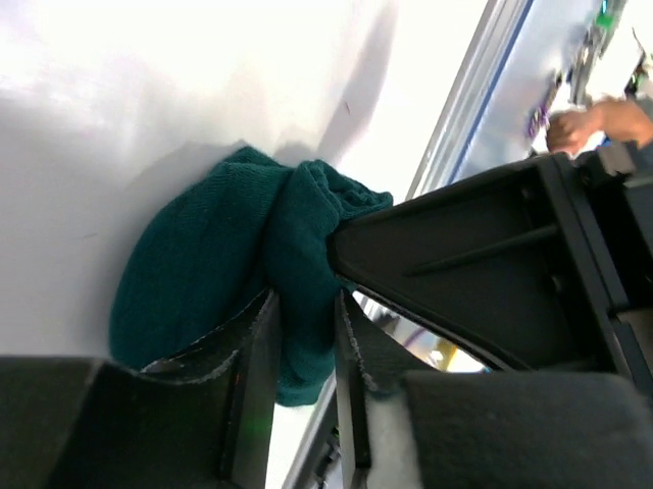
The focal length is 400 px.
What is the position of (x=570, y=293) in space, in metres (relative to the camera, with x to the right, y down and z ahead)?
(0.073, 0.014, 0.118)

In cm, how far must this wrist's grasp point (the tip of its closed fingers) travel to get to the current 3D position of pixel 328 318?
1.6

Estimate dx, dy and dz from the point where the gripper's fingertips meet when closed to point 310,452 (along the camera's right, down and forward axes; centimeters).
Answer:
(-0.7, 17.3, 21.8)

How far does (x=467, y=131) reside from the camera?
32.3 cm

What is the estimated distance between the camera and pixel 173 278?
4.49 inches

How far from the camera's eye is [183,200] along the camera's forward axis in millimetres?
111

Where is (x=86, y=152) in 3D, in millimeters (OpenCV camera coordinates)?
(-52, -21, 86)

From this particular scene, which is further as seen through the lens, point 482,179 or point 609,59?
point 609,59

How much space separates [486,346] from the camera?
0.123 meters

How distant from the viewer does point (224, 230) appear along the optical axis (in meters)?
0.121

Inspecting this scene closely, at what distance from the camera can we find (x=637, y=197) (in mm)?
107

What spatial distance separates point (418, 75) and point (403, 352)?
168 mm

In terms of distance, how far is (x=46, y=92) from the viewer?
7.5 centimetres

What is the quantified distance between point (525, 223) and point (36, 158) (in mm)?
135

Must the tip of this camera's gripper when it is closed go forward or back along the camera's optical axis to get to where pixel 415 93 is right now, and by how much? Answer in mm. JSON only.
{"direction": "forward", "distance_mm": 65}

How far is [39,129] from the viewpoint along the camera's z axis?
3.03 inches

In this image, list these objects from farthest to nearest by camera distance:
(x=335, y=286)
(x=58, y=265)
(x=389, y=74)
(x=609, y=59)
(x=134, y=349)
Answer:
(x=609, y=59), (x=389, y=74), (x=335, y=286), (x=134, y=349), (x=58, y=265)

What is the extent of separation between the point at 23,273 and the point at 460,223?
123 millimetres

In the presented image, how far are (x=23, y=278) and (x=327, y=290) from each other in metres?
0.082

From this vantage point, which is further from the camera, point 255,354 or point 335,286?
point 335,286

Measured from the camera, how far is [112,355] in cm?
11.2

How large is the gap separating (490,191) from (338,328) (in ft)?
0.226

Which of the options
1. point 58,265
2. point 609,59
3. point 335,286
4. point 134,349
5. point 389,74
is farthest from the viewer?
point 609,59

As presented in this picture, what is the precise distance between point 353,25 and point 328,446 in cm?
35.2

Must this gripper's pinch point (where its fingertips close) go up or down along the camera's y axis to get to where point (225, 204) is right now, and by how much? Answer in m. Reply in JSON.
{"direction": "up", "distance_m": 0.030}

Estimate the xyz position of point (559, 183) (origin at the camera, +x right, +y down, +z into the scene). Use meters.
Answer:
(0.071, -0.019, 0.119)
